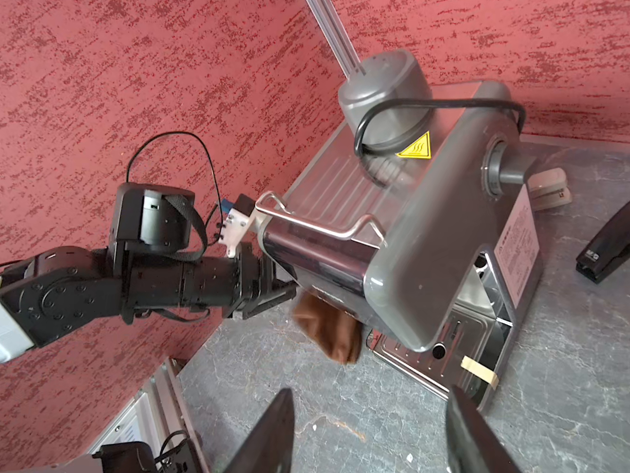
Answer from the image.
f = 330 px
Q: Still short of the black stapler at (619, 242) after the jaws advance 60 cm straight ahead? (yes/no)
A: No
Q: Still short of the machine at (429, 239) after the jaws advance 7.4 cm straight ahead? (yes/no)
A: Yes
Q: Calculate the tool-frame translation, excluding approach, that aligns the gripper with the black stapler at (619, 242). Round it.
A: 12 in to the right; 4 in down
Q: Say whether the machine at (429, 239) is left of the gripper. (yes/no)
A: No
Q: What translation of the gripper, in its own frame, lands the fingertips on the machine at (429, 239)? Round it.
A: 2 in to the right; 1 in down; 5 in forward
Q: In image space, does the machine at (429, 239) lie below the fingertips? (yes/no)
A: No
